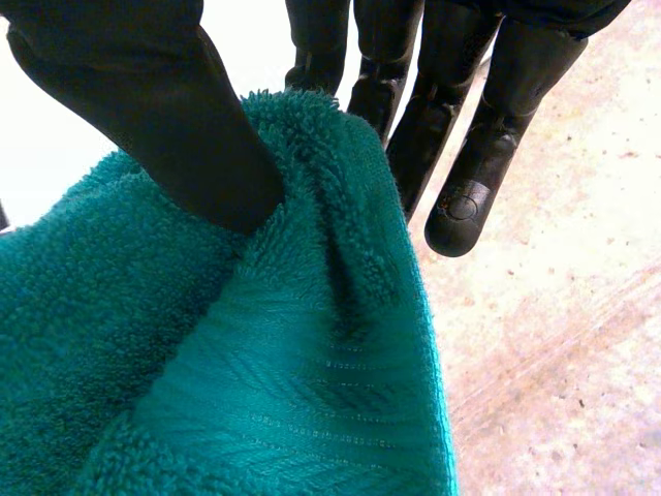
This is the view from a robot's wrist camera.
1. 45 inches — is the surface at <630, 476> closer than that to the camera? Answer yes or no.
Yes
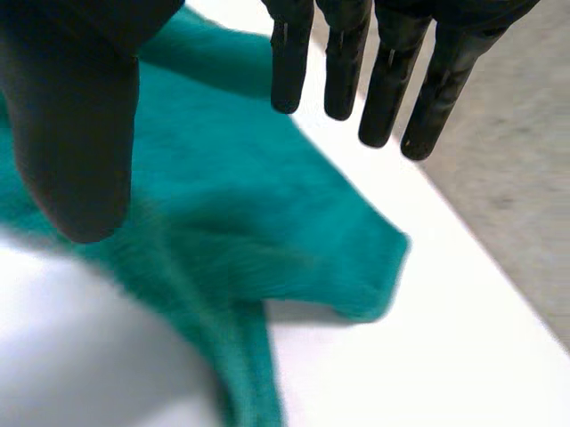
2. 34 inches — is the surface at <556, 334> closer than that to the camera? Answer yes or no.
Yes
